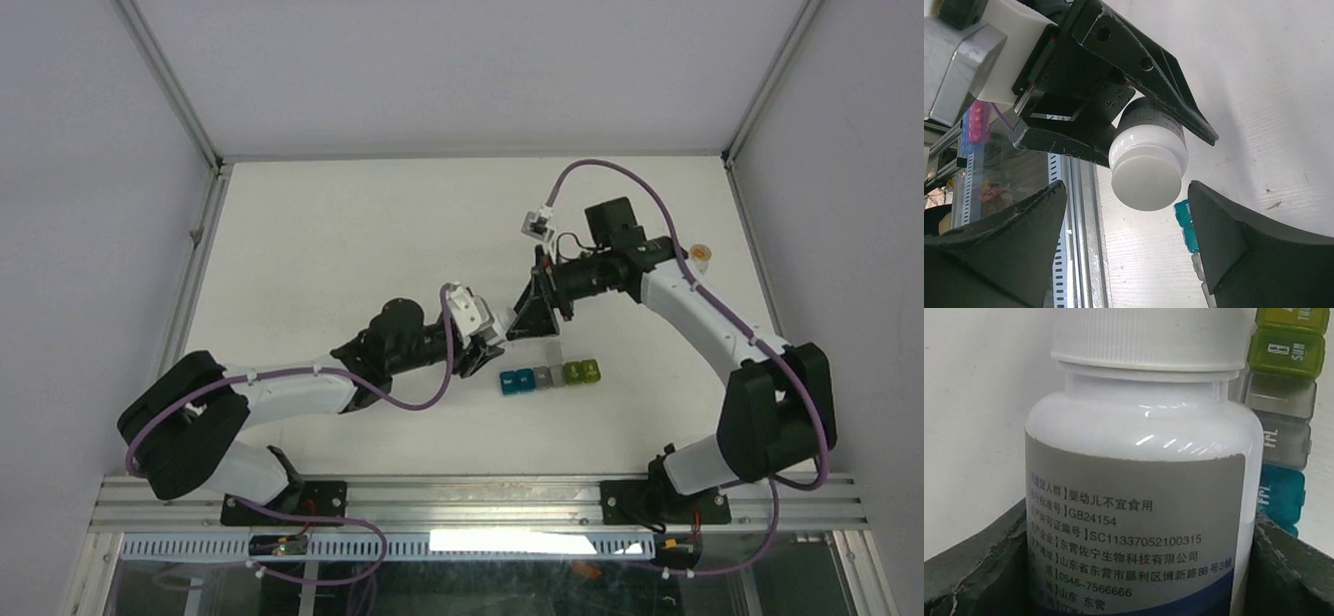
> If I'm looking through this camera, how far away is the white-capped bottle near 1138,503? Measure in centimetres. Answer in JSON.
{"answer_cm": 8.2}
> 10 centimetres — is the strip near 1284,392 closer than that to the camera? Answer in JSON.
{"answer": false}
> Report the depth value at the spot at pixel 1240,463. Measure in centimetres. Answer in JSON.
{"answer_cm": 8.7}
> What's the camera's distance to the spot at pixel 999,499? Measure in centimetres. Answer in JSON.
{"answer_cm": 28.1}
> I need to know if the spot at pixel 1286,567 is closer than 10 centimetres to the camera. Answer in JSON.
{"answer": true}
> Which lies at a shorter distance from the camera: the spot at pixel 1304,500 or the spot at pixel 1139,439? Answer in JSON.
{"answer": "spot at pixel 1139,439"}
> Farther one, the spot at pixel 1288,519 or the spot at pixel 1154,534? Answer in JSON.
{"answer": "spot at pixel 1288,519"}
